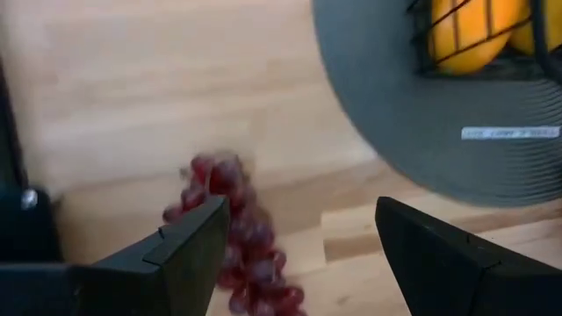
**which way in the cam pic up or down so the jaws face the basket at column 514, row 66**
As shown by the wrist cam, the gripper reaches the basket in aim by moving up.

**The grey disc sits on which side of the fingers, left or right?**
With the gripper as reference, the grey disc sits to the right.

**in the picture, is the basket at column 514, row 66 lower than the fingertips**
No.

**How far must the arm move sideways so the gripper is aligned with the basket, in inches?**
The horizontal offset in the image from the tool tip to the basket is 7.6 inches to the right.

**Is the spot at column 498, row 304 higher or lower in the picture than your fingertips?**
In the picture, the spot at column 498, row 304 appears lower than the fingertips.

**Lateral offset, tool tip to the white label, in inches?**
The left/right gap between the gripper fingers and the white label measures 9.0 inches to the right.

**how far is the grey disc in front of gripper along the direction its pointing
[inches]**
The forward offset of the grey disc from the gripper's fingertips along the approach axis is 5.7 inches.

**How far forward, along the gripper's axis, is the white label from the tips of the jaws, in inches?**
Counting only the direction the gripper points, the white label is ahead of the jaw tips by 6.1 inches.

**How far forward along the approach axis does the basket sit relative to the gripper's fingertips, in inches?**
Along where the gripper points, the separation between its tips and the basket is 6.6 inches.

